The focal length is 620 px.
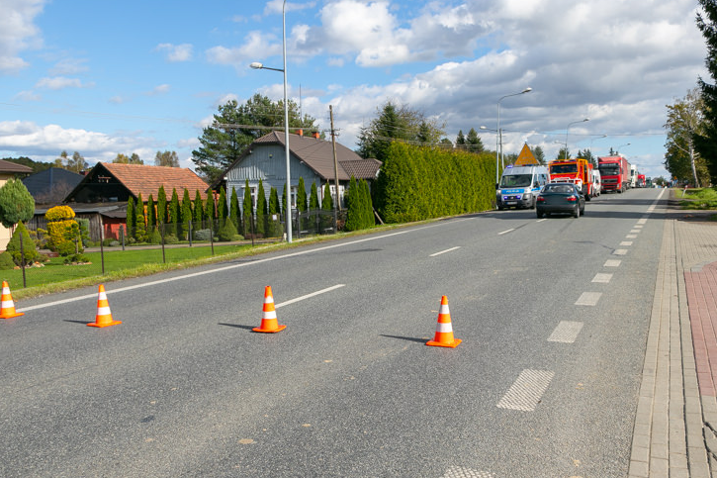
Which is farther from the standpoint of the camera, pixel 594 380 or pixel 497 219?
pixel 497 219

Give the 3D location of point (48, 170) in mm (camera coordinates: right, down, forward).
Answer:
(-37109, -8181, 75087)

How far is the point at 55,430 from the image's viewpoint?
177 inches

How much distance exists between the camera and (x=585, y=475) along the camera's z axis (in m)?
3.68

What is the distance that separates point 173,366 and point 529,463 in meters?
3.69

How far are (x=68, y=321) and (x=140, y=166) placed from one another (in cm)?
5371

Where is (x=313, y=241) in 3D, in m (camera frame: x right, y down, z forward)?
(-1.56, 0.10, 21.65)

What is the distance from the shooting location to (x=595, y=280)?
1094cm

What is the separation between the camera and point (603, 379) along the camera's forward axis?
18.2 feet

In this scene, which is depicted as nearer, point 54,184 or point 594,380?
point 594,380

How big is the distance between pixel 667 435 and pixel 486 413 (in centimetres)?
127

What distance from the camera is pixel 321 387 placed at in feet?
17.6

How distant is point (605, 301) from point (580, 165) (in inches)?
1446

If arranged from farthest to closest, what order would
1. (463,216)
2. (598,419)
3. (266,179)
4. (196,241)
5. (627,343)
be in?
(266,179) > (463,216) > (196,241) > (627,343) > (598,419)

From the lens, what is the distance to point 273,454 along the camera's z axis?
4.01 meters

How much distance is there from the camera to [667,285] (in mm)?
10335

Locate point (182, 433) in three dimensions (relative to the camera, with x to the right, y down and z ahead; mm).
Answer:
(-1247, 1382, 4388)

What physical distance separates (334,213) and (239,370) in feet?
74.8

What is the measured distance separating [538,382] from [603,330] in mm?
2408

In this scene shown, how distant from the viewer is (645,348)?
6524 millimetres

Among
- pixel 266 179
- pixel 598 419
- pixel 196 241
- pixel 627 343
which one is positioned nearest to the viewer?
pixel 598 419

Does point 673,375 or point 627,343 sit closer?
point 673,375

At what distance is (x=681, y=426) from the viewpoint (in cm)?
440
